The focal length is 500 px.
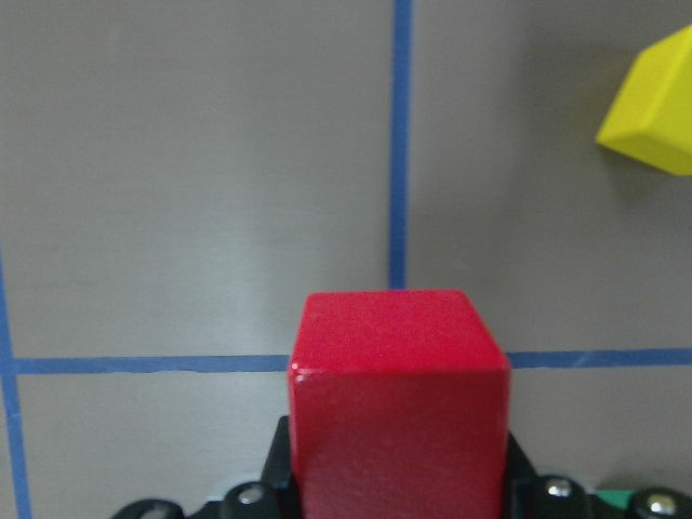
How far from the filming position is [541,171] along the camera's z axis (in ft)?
0.900

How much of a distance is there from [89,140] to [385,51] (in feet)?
0.575

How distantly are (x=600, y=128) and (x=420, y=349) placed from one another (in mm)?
208

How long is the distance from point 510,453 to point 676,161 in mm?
188

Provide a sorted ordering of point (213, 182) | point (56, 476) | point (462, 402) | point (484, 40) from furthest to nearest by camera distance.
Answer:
point (56, 476), point (213, 182), point (484, 40), point (462, 402)

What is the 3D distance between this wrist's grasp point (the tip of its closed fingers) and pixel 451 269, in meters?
0.145

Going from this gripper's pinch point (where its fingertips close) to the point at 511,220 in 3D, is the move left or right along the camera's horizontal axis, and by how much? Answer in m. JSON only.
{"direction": "right", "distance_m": 0.079}

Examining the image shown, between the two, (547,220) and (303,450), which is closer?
(303,450)

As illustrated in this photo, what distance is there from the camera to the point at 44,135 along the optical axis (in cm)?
28.7

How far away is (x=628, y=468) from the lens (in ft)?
0.986

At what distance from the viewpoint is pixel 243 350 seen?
301 millimetres

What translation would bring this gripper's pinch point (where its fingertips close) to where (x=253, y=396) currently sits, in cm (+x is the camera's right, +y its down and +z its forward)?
(-7.1, 2.6, 14.5)

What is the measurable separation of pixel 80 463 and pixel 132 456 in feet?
0.115

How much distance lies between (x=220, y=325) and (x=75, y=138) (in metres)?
0.136

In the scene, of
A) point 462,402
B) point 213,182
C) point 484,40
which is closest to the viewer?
point 462,402

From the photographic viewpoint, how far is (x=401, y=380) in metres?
0.116

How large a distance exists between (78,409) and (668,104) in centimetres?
36.2

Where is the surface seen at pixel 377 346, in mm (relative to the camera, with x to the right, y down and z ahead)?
(7, 22, 126)

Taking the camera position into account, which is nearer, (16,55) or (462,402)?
(462,402)

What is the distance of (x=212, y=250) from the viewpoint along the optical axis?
29.3 centimetres

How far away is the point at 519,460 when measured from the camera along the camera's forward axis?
122 mm

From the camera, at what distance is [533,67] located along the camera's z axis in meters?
0.266

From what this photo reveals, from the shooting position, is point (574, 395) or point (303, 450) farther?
point (574, 395)

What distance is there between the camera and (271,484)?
11.4 centimetres

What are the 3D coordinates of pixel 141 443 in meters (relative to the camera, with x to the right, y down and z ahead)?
(-0.132, 0.117, 0.314)

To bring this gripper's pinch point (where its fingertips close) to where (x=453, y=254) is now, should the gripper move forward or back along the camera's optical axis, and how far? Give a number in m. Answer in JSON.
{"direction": "forward", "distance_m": 0.125}

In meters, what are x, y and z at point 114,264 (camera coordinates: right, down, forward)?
(-0.141, 0.003, 0.297)
